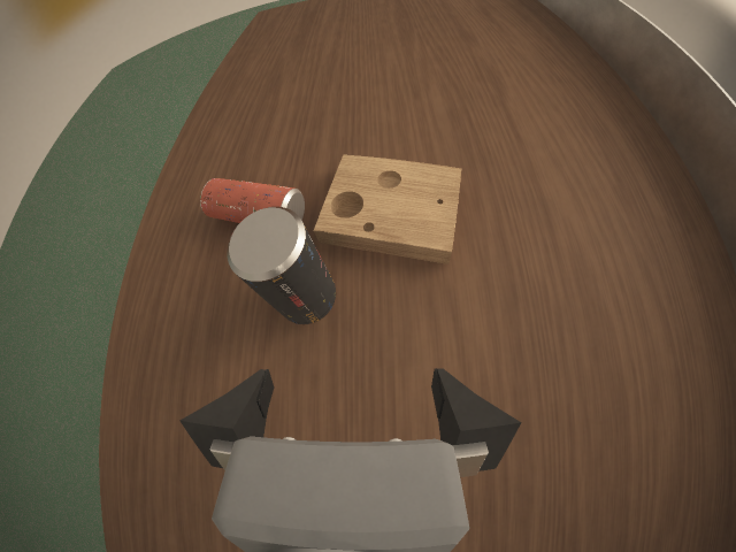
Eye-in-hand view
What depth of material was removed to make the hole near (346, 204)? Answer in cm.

2.2

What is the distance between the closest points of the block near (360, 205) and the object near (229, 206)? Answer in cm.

2.9

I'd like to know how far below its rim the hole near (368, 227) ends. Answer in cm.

0.8

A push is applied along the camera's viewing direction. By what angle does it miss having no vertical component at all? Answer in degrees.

65

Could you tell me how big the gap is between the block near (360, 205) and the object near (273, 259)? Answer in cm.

3.3

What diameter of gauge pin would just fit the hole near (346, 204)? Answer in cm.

3.8

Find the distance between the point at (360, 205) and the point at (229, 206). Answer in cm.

15.8

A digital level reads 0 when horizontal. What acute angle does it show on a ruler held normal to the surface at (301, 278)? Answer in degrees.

0

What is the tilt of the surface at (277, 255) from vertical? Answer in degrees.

90

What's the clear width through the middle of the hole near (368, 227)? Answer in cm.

1.2

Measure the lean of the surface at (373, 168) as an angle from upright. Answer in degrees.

90

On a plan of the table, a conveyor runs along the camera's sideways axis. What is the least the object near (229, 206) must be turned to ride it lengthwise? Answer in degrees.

18

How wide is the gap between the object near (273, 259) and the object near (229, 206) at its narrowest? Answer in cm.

4.2

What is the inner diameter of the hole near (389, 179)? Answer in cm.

2.8

